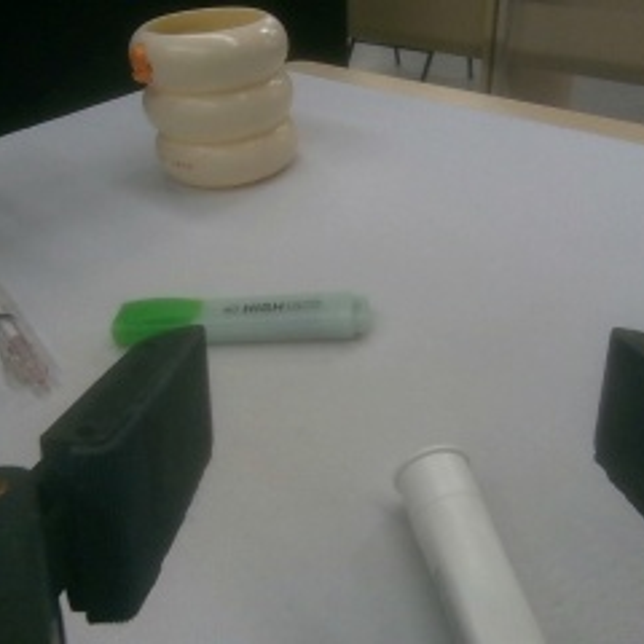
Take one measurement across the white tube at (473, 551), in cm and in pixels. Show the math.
True size ≈ 2.2 cm
Edge pixels: (430, 570), (501, 539)
Size in the image = √((501 - 430)² + (570 - 539)²) = 77 px
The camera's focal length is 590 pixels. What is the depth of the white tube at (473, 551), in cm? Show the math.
Depth = focal length · true size / size in the image = 590 · 2.2 / 77 = 16.9 cm
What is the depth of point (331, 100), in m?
0.54
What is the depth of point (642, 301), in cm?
28.6
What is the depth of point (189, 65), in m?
0.35
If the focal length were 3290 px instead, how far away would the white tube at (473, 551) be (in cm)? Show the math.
Depth = focal length · true size / size in the image = 3290 · 2.2 / 77 = 94.0 cm
